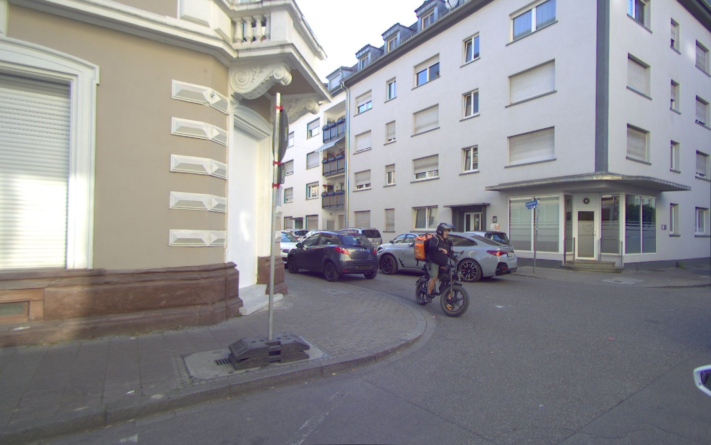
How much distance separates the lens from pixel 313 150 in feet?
102

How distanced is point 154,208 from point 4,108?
2.06 meters

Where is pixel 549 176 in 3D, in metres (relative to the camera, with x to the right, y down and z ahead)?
(7.40, -1.79, 14.08)

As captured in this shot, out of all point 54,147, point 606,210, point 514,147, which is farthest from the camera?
point 606,210

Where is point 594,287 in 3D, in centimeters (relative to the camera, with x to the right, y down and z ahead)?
(625, 159, 963)

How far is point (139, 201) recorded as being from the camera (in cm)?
525

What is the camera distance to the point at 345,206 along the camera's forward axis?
2816 centimetres

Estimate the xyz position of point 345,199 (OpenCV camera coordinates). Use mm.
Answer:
(-974, -1882, 28178)

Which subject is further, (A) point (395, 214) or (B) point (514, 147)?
(A) point (395, 214)

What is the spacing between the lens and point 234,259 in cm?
698

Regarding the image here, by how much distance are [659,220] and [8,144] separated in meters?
21.6

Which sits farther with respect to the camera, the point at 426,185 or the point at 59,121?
the point at 426,185

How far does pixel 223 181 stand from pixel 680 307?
8.89m

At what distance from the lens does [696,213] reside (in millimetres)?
20187

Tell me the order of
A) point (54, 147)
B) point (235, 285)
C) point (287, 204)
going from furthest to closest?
1. point (287, 204)
2. point (235, 285)
3. point (54, 147)

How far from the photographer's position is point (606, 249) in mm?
14711

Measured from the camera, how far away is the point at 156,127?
5345 mm

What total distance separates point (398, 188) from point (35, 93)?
19.5 m

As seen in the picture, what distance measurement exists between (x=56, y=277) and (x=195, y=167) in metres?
2.23

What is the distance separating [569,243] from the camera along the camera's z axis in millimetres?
15187

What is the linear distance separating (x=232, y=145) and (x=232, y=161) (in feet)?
0.95

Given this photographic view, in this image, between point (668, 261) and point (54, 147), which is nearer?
point (54, 147)

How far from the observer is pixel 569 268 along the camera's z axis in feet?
46.0
